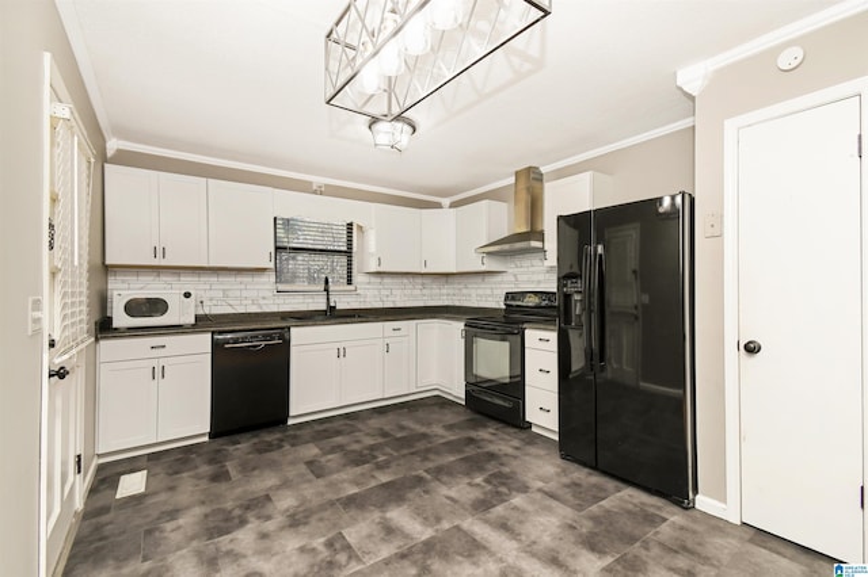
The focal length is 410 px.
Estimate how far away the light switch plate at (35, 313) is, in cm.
137.8
